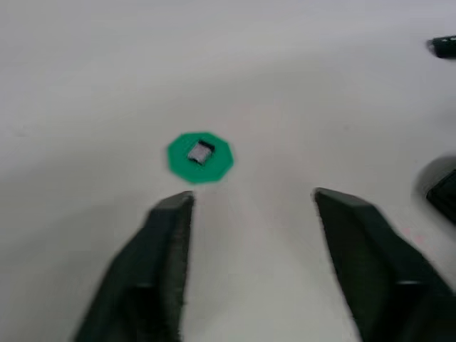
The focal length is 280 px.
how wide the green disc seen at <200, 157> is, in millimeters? 47 millimeters
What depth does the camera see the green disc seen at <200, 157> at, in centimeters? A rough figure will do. 20 centimeters
